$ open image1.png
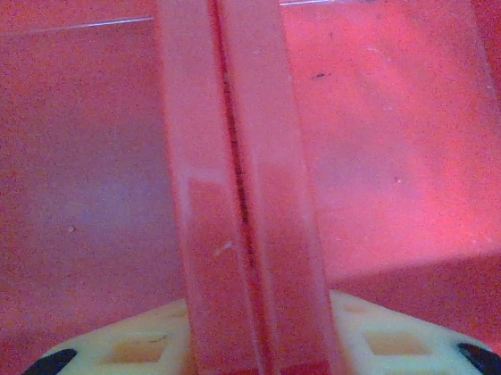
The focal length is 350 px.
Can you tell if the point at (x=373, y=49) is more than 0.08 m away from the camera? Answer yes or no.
yes
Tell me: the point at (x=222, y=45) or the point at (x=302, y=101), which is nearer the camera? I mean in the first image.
point at (x=222, y=45)
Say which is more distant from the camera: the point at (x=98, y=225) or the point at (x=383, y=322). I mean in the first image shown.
point at (x=98, y=225)
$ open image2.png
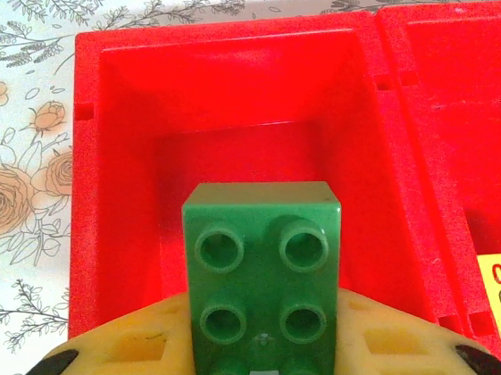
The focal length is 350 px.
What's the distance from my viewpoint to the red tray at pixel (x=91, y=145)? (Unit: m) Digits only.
0.121
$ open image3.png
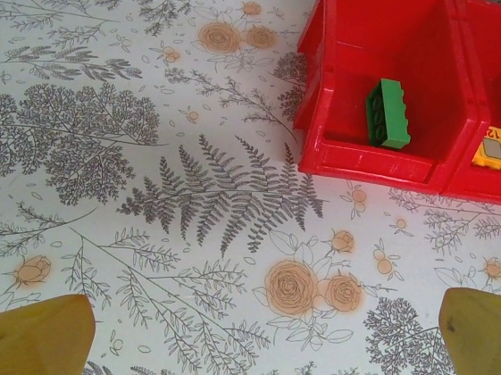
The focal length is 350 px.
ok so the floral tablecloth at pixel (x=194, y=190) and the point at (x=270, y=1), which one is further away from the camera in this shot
point at (x=270, y=1)
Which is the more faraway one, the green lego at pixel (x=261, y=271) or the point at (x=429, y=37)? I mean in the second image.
point at (x=429, y=37)
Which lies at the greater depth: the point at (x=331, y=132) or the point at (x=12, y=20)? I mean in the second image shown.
point at (x=12, y=20)
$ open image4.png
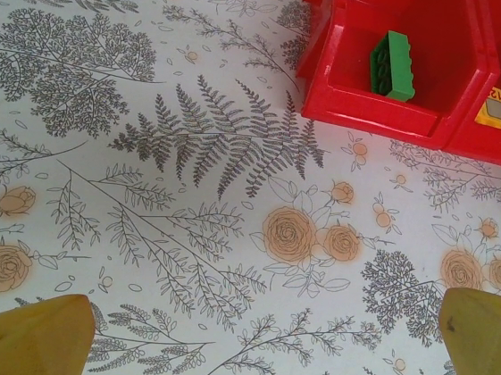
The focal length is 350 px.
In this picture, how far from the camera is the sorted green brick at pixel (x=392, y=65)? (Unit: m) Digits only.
0.283
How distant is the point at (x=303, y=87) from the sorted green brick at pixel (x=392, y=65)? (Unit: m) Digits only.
0.075
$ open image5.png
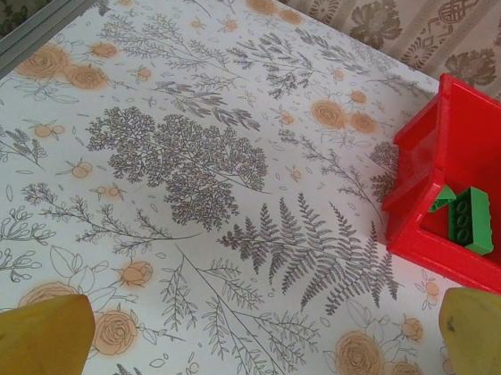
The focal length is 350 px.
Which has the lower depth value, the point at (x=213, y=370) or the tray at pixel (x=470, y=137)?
point at (x=213, y=370)
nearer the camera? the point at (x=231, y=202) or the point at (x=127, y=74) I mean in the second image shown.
point at (x=231, y=202)
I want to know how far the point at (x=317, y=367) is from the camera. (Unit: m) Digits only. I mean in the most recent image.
0.248
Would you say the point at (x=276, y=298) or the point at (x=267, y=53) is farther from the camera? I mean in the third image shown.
point at (x=267, y=53)
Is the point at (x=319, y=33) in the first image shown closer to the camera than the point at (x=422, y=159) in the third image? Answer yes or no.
yes
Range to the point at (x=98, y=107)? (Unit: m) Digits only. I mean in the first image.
0.131
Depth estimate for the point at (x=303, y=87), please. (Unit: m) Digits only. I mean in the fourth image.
0.295
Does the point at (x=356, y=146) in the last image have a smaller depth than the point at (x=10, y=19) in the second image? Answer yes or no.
no
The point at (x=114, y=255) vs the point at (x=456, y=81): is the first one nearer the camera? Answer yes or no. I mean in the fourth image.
yes
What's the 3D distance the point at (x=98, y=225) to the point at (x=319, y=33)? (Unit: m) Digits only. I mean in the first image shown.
0.111
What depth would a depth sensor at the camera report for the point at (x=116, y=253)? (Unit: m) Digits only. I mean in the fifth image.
0.251
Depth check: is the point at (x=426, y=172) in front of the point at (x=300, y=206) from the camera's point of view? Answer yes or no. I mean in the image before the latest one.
no
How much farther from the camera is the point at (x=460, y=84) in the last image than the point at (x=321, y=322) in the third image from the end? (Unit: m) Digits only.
0.074
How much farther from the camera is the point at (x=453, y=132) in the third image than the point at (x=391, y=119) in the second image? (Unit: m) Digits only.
0.131
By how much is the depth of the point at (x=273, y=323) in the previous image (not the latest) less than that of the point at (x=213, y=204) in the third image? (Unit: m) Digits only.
0.044
